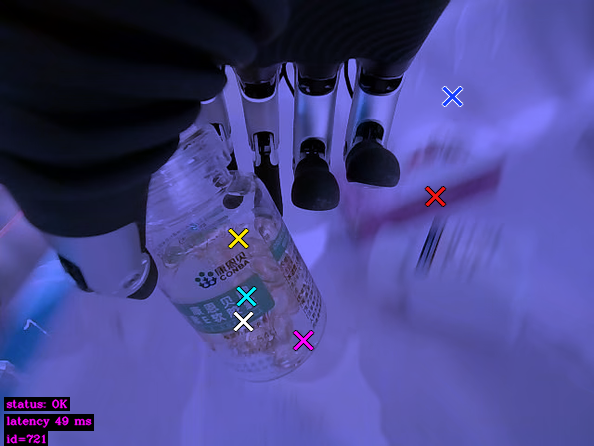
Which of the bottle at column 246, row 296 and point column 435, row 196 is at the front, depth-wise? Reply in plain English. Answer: That's the bottle at column 246, row 296.
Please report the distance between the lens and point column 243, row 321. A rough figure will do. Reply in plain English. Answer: The camera is 89 mm from point column 243, row 321.
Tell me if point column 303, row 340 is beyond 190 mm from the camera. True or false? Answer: False
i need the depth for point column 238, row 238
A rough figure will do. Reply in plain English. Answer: I'd estimate 82 mm.
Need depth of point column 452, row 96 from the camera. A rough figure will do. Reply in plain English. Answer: Around 217 mm.
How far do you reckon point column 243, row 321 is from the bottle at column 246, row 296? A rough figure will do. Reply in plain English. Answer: The distance is about 9 mm.
